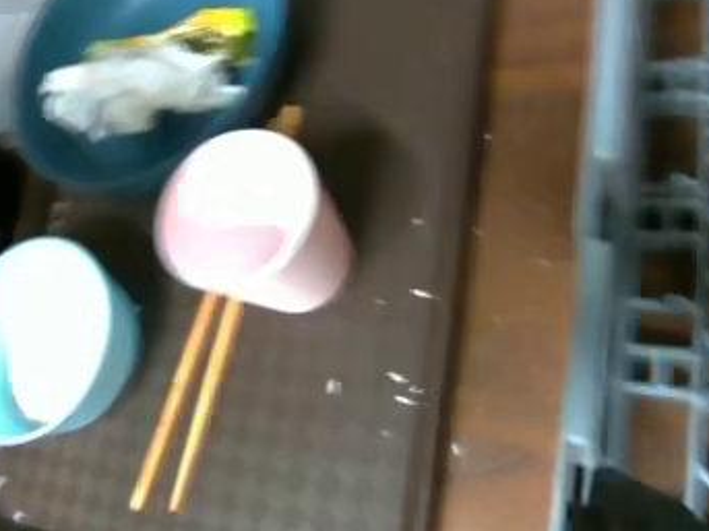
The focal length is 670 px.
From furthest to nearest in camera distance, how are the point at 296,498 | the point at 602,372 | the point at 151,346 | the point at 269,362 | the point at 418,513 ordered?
the point at 151,346
the point at 269,362
the point at 296,498
the point at 418,513
the point at 602,372

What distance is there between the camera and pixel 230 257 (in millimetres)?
334

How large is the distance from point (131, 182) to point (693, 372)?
0.293 m

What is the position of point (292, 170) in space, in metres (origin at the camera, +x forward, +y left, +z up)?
(0.303, 0.029, 0.043)

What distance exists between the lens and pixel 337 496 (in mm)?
324

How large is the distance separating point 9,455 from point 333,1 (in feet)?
1.155

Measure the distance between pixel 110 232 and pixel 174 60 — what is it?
0.117 m

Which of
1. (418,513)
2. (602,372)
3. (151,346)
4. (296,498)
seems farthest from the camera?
(151,346)

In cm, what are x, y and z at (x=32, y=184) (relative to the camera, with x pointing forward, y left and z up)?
(46.2, 23.3, 5.9)

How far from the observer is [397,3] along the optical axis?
0.407 m

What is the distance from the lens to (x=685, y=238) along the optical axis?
0.300m

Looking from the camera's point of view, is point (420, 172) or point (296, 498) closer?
point (296, 498)

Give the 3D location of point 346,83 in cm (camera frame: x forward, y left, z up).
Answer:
(40.1, 0.6, 10.7)

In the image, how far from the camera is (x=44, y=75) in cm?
44.3

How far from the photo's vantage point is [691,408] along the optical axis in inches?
10.98

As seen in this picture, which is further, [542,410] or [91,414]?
[91,414]

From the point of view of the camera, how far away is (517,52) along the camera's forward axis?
1.222ft

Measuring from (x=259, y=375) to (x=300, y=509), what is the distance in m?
0.073

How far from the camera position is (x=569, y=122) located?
35.1cm

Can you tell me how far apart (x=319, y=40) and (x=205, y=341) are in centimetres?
19.8

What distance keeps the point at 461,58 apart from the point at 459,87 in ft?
0.059

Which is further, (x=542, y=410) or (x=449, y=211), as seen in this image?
(x=449, y=211)

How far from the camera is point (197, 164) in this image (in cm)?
31.0
